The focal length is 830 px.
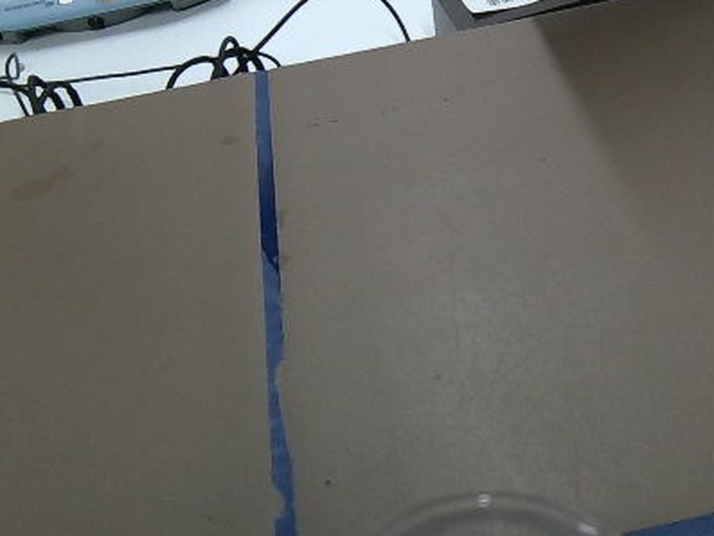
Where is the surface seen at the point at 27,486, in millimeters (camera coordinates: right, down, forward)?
(-156, 104, 412)

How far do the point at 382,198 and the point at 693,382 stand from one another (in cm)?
21.1

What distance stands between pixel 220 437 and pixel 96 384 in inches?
3.20

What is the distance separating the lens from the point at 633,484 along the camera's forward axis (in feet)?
1.177

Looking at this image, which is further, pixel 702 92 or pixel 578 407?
pixel 702 92

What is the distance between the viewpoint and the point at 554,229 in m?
0.466

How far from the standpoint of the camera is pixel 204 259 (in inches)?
19.52

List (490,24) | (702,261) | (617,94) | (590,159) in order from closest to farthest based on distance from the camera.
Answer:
(702,261)
(590,159)
(617,94)
(490,24)

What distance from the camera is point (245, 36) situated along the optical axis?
850 millimetres

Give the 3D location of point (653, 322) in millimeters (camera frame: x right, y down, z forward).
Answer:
(150, 28, 413)

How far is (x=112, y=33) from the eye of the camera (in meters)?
0.889

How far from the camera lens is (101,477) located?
1.341 ft

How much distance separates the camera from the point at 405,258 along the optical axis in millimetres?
471

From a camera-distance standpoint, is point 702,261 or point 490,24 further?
point 490,24

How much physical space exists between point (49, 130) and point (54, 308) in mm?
177

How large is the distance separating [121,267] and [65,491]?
0.470 feet

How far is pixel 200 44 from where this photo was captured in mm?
850

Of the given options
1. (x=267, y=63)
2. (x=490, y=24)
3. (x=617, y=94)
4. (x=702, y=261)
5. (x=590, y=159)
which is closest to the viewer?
(x=702, y=261)

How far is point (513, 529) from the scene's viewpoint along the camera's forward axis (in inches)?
13.82

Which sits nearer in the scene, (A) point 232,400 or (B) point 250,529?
(B) point 250,529

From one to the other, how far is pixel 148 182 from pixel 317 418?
22.4 cm

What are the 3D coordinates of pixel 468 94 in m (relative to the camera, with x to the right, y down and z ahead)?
(0.076, -0.119, 0.561)

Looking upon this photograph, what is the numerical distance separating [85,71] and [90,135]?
11.35 inches
